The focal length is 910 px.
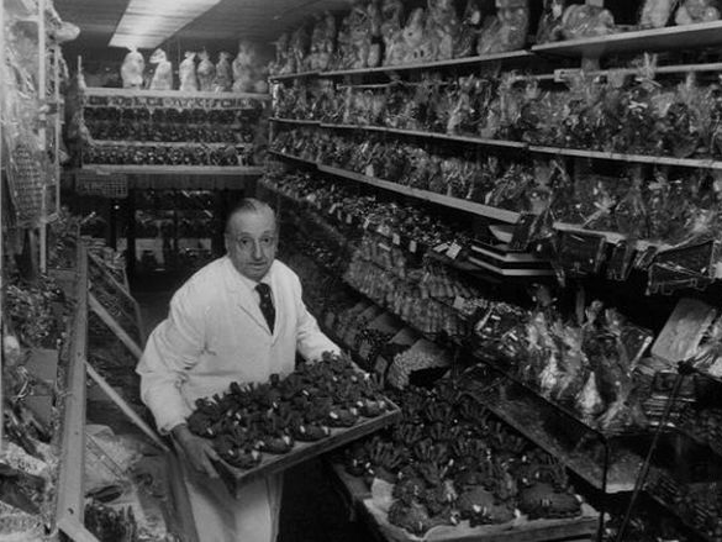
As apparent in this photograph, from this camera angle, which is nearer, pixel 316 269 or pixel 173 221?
pixel 173 221

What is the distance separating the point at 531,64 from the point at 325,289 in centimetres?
233

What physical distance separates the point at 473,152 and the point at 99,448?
2.30 m

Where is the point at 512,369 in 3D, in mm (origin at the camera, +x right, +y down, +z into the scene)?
(521, 339, 3149)

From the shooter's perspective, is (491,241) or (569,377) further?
(491,241)

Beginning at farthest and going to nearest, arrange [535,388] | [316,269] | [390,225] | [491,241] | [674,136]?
[316,269], [390,225], [491,241], [535,388], [674,136]

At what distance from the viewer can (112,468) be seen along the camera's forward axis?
8.68 ft

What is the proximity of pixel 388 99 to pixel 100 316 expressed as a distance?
2.00 metres

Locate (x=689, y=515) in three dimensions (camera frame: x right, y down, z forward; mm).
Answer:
(772, 574, 2159)

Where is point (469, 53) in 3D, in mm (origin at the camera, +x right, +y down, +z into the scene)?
(484, -967, 4080)

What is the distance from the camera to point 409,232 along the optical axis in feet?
14.4

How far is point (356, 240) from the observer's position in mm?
5305

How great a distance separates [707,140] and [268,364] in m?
1.37

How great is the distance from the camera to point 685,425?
222cm

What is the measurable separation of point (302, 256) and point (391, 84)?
1.50 m

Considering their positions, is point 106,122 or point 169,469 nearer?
point 169,469

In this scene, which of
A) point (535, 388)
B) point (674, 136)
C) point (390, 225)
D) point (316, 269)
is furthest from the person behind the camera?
point (316, 269)

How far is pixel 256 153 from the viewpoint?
7537mm

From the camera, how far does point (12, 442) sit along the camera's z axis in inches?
77.3

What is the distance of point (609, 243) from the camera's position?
276cm

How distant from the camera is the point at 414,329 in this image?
15.7 feet

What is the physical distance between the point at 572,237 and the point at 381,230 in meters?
1.79

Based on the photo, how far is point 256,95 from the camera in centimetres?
746
